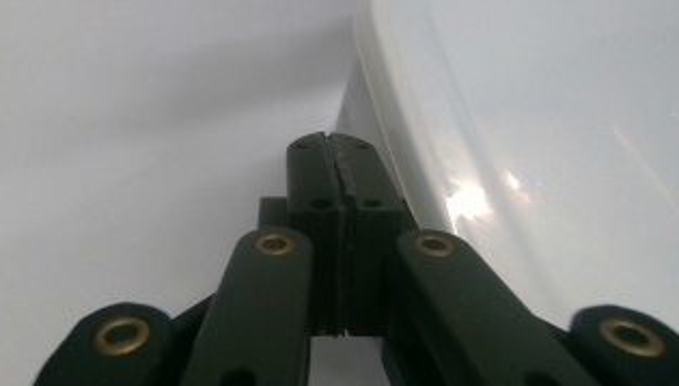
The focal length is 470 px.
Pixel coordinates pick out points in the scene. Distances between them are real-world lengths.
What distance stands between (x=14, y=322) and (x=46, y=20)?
10.4 cm

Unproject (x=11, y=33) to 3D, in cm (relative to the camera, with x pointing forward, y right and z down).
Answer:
(14.6, -11.1, -5.4)

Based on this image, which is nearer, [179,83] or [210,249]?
[210,249]

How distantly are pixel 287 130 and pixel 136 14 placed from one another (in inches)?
2.82

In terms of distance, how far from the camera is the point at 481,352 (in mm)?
56

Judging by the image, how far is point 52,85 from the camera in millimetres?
140

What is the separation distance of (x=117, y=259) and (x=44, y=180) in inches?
1.32

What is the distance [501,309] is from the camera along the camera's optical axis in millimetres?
64

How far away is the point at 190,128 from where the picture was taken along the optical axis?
5.67 inches

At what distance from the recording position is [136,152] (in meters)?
0.14

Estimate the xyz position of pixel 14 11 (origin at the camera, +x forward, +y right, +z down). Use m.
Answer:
(0.150, -0.113, -0.063)

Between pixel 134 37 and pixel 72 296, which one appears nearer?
pixel 72 296

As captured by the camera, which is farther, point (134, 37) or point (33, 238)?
point (134, 37)

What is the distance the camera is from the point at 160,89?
148mm

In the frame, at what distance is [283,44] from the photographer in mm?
168

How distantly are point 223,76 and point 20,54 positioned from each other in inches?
2.64

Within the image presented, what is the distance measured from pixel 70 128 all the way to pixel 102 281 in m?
0.05

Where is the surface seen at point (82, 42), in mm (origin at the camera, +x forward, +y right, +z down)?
(150, -88, -52)

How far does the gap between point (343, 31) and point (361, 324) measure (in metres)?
0.12

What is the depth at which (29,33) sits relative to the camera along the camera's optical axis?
147 millimetres

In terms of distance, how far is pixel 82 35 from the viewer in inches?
5.94

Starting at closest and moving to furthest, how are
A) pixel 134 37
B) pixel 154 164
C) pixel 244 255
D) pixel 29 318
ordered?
pixel 244 255, pixel 29 318, pixel 154 164, pixel 134 37

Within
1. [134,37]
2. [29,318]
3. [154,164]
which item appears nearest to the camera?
[29,318]
